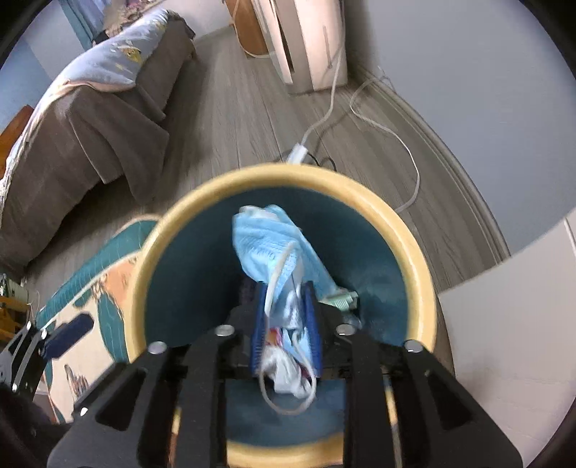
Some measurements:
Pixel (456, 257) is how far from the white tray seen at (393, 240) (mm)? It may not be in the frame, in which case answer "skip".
skip

Locate a blue face mask with one point. It may not be in the frame, in which case answer "skip".
(277, 252)

